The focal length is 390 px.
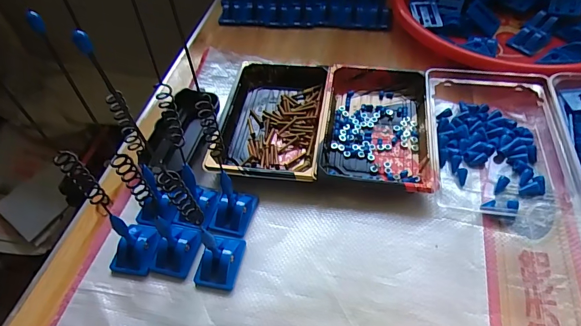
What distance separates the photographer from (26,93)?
974 millimetres

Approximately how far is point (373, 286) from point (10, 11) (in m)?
1.02

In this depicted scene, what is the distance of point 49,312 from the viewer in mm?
315

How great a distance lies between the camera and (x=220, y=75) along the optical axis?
0.49m

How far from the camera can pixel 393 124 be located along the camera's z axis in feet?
1.35

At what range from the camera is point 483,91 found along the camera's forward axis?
1.405 feet

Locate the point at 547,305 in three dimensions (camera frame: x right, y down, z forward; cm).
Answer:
(19.1, 10.7, 28.8)

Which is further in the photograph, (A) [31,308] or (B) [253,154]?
(B) [253,154]

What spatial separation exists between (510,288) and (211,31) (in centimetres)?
47.9

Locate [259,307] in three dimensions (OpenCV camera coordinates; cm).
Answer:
(-2.4, 11.4, 30.4)

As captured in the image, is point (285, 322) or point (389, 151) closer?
point (285, 322)

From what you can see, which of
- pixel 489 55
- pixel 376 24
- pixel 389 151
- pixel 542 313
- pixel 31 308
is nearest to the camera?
pixel 542 313

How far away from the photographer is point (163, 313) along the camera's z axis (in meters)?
0.31

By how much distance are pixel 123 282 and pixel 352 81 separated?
0.31 m

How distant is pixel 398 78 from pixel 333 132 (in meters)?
0.11

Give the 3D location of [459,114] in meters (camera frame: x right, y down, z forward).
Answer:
(0.178, -0.051, 0.407)

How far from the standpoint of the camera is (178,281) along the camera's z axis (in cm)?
32.3

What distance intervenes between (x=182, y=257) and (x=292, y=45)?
0.33 meters

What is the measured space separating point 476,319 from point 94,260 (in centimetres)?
31.8

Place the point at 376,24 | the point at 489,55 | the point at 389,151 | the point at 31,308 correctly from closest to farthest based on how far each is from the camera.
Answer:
the point at 31,308 < the point at 389,151 < the point at 489,55 < the point at 376,24

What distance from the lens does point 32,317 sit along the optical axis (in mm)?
313

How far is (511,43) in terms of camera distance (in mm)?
474

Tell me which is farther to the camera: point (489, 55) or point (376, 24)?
point (376, 24)
